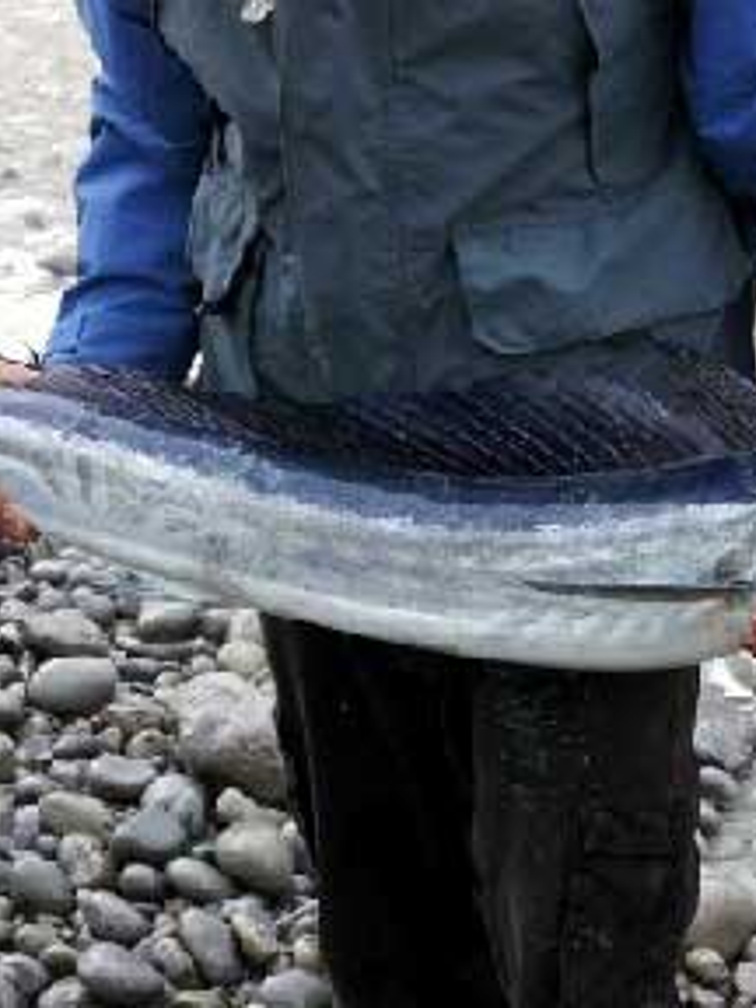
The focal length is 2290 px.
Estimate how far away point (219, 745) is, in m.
3.979
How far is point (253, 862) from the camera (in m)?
3.727
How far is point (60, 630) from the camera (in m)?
4.535
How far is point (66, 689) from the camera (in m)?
4.320
